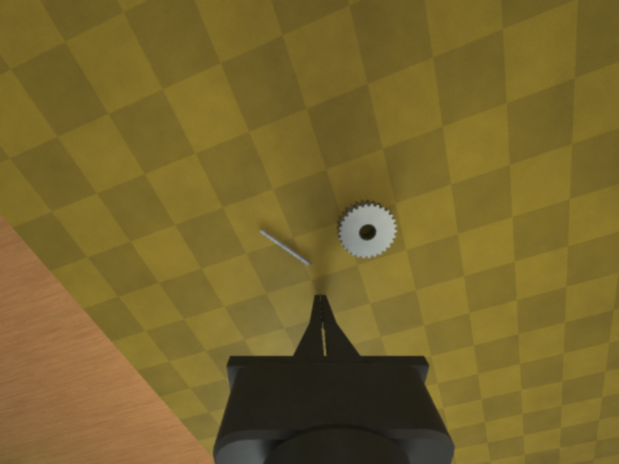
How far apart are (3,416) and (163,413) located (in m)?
0.981

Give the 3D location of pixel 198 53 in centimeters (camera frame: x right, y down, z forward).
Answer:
(-5.3, -8.5, 11.2)

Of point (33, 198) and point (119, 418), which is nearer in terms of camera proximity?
point (33, 198)

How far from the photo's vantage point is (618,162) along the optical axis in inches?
5.14

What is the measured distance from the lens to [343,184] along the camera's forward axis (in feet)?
0.441

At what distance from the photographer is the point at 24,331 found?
119.2cm

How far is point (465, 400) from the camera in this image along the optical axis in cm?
20.1

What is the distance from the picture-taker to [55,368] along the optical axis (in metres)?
1.288

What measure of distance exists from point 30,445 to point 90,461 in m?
0.378

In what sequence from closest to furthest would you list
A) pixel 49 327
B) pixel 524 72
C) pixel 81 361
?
1. pixel 524 72
2. pixel 49 327
3. pixel 81 361

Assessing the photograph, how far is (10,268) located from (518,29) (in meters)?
1.754

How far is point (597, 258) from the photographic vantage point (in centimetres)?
15.2

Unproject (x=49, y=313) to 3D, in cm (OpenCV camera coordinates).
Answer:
(-127.5, 40.1, 115.4)

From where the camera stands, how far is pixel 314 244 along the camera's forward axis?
0.148 metres

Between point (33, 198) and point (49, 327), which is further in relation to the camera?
point (49, 327)

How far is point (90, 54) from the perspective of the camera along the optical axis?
112mm

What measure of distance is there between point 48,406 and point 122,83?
2.240 meters

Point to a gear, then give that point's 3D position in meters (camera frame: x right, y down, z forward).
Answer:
[370,238], at (0.036, 0.004, 0.137)
